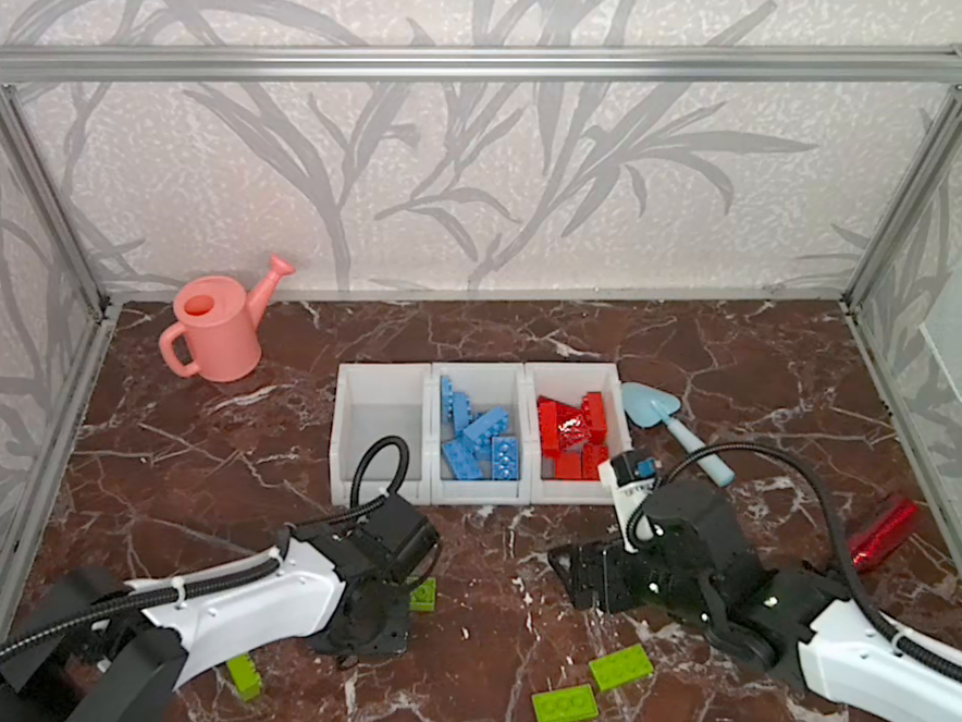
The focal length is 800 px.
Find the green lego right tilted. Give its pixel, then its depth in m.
(619, 668), 0.868 m
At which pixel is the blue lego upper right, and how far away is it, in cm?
(502, 456), 99.9 cm
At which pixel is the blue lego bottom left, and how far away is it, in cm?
(467, 460), 102.5 cm
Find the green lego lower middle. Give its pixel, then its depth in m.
(562, 705), 0.839 m
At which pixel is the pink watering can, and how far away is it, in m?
(216, 335), 1.067 m
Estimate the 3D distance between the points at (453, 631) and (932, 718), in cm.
49.9
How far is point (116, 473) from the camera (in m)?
1.04
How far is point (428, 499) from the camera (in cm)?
97.2
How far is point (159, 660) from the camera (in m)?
0.45
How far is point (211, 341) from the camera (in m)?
1.08
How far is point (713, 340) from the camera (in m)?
1.18
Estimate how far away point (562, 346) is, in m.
1.17
